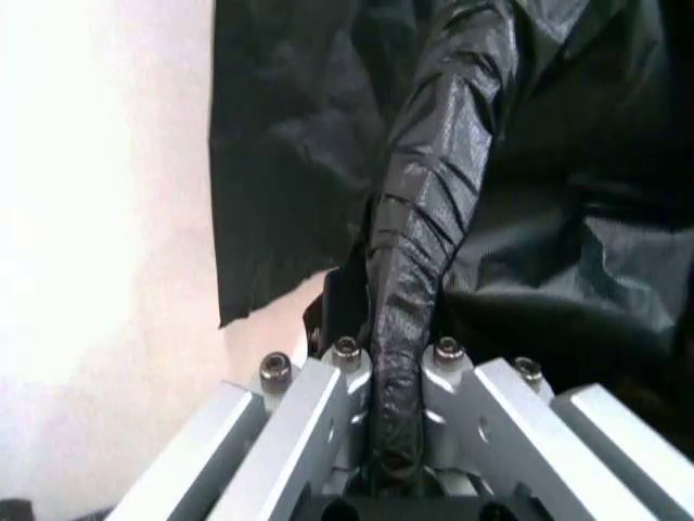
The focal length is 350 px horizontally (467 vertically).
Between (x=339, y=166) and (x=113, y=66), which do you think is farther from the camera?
(x=339, y=166)

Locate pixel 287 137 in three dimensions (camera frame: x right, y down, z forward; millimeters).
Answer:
(-43, -72, 269)

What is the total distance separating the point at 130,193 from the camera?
0.271m

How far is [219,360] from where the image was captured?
1.230ft

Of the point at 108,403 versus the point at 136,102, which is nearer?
the point at 136,102

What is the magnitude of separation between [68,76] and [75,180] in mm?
55

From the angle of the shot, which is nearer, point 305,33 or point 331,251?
point 305,33

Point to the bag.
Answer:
(418,270)

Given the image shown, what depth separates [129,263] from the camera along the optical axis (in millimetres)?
294

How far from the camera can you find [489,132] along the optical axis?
4.34 inches

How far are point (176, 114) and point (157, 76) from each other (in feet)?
0.072

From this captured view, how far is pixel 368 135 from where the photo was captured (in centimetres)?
31.3

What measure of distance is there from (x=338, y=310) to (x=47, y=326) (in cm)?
30.6

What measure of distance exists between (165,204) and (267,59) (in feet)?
0.417

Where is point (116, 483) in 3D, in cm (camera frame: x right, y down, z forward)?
(-25.7, 18.6, 39.6)

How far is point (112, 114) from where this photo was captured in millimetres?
245

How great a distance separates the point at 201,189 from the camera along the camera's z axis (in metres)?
0.290

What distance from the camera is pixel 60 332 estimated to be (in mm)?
297
